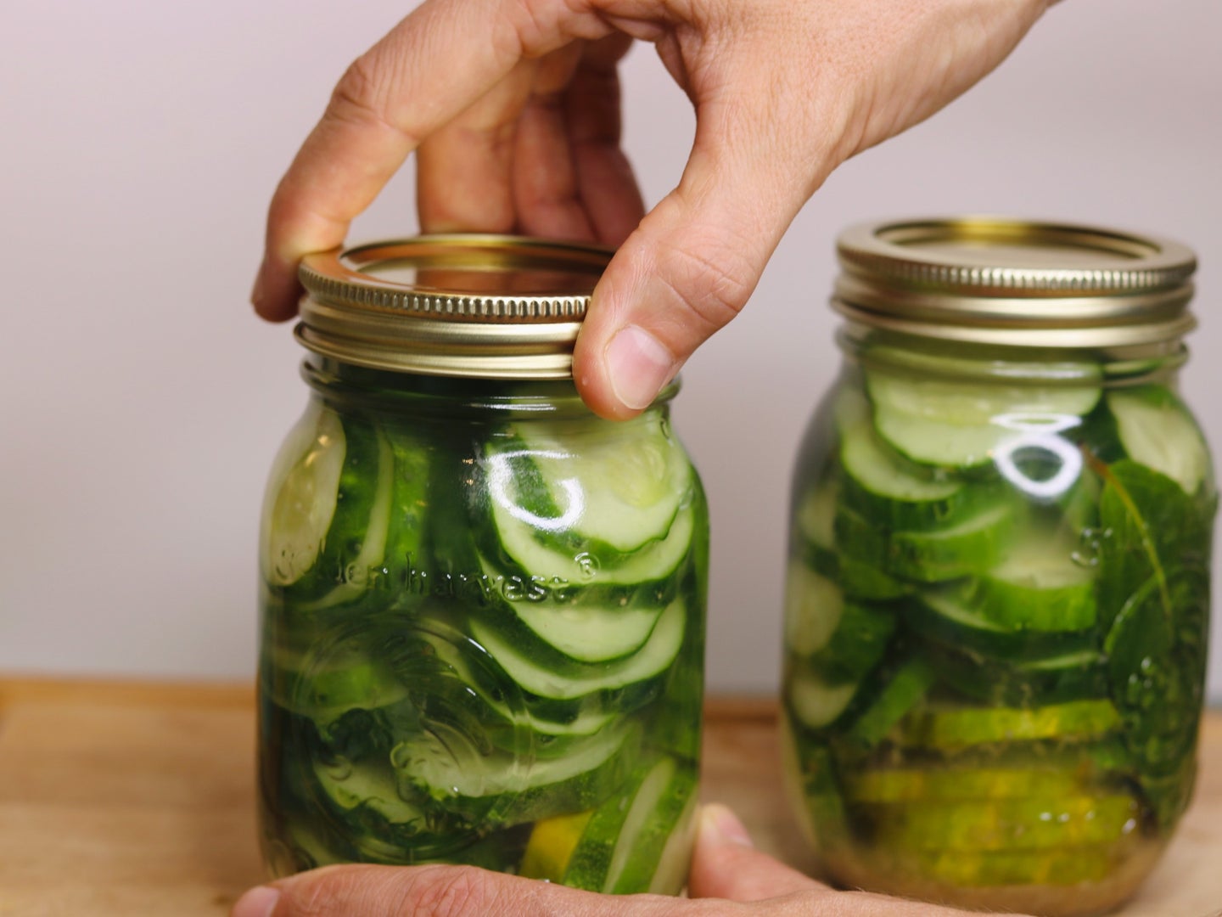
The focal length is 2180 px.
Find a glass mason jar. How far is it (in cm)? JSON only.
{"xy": [474, 583], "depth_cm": 38.4}
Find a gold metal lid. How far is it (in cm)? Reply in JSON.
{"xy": [1016, 283], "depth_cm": 44.1}
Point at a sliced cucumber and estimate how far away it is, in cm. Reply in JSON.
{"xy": [513, 775], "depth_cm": 39.0}
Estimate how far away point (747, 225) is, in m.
0.393
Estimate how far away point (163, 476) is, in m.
0.598
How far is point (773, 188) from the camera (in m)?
0.400
